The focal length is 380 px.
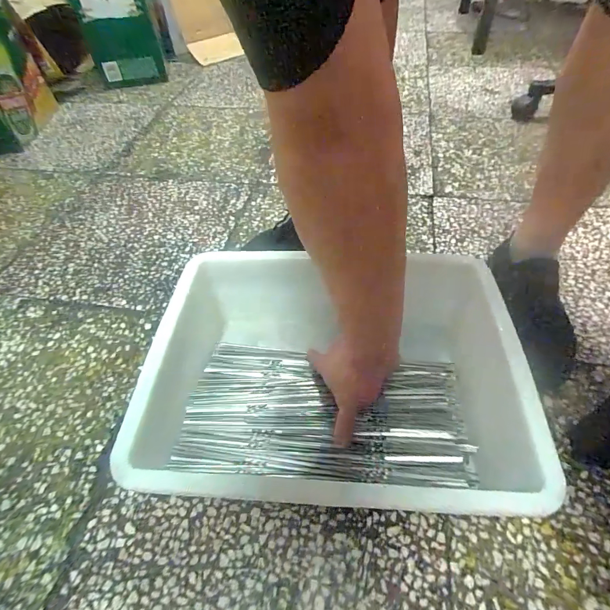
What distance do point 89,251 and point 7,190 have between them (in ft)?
1.338

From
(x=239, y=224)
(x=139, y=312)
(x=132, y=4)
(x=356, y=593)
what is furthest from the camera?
(x=132, y=4)

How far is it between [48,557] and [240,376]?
0.282m

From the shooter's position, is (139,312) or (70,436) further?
(139,312)

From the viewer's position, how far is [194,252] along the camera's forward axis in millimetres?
737

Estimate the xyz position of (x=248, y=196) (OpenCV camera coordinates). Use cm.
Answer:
(-12.5, -24.2, 85.0)

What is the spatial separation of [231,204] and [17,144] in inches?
28.49

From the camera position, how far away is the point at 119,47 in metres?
1.289

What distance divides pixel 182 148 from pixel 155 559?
93.2 cm

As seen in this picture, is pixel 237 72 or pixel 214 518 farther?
pixel 237 72

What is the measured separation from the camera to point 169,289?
67.7 cm

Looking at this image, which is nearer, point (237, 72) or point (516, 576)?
point (516, 576)

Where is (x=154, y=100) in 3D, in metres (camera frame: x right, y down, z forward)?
(-0.487, -0.659, 1.230)

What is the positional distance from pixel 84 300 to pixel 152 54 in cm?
109.0

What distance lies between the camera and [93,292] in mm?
675

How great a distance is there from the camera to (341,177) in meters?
0.319

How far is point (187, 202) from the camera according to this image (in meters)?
0.853

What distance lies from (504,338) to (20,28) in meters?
1.522

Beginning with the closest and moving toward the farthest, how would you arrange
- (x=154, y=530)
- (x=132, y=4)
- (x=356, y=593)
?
(x=356, y=593) < (x=154, y=530) < (x=132, y=4)

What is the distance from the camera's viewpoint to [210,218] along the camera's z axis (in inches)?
31.76

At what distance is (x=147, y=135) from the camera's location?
106.6cm

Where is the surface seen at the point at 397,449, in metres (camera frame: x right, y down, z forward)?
(0.107, 0.167, 0.439)

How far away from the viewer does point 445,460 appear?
0.427m
